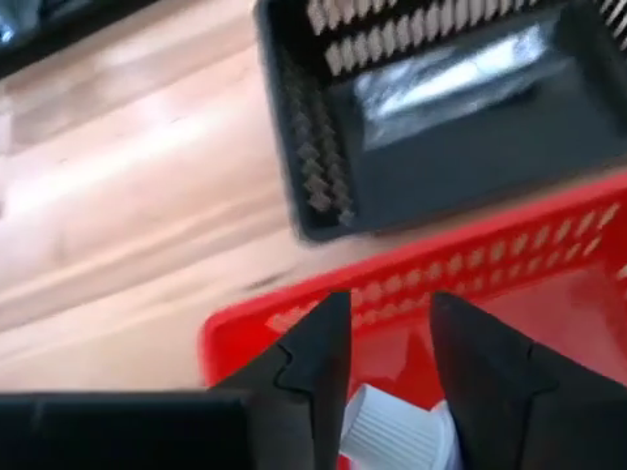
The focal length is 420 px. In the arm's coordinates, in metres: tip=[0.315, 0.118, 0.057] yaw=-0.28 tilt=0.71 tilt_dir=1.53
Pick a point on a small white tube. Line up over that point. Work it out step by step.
Small white tube: at (384, 424)
Going straight down, the gripper lands at: (415, 340)
Offset right in the picture ≈ -0.001 m
Offset up in the picture ≈ -0.025 m
Picture right, in the arm's axes = (cos(yaw), sin(yaw)) = (cos(-0.28), sin(-0.28)) = (0.961, -0.276)
Picture up, in the arm's axes = (-sin(yaw), cos(yaw)) = (0.276, 0.961)
Move = offset right × picture right + offset up × picture up = -0.001 × (0.961, -0.276) + (-0.025) × (0.276, 0.961) = (-0.008, -0.024) m
Target = tip + move = (0.315, 0.118) + (-0.008, -0.024) = (0.307, 0.094) m
Length of the move = √((-0.008)² + (-0.024)²) = 0.025 m
Lined up before the move (within 0.02 m)? 0.025 ≥ 0.02, so no
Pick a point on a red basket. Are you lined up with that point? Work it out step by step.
Red basket: at (613, 287)
Going straight down, the gripper lands at: (415, 340)
Offset right in the picture ≈ 0.076 m
Offset up in the picture ≈ 0.018 m
Picture right, in the arm's axes = (cos(yaw), sin(yaw)) = (cos(-0.28), sin(-0.28)) = (0.961, -0.276)
Picture up, in the arm's axes = (-sin(yaw), cos(yaw)) = (0.276, 0.961)
Move = offset right × picture right + offset up × picture up = 0.076 × (0.961, -0.276) + 0.018 × (0.276, 0.961) = (0.078, -0.004) m
Target = tip + move = (0.315, 0.118) + (0.078, -0.004) = (0.393, 0.114) m
Length of the move = √(0.078² + (-0.004)²) = 0.078 m
Lined up (within 0.02 m)? 0.078 ≥ 0.02, so no
